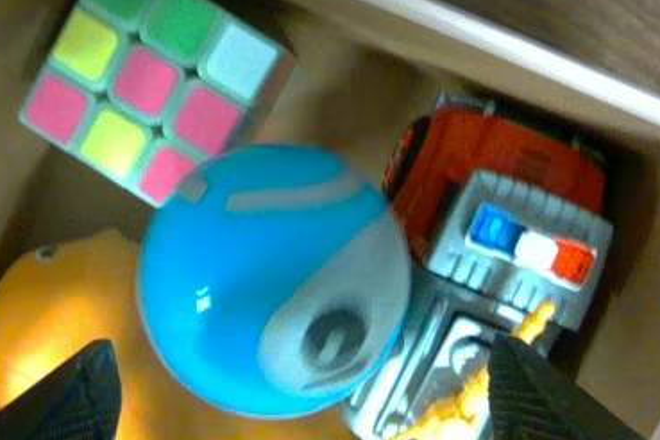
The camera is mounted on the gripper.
**Question:** Please estimate how far the blue ball @ column 276, row 251 lies ahead of the gripper tips along its pointing axis.
(1) 1.4 cm
(2) 2.8 cm
**Answer:** 2

**Question:** In the end effector frame, what up/down move lines me up with the blue ball @ column 276, row 251 in cm?
**Answer:** 0.5 cm up

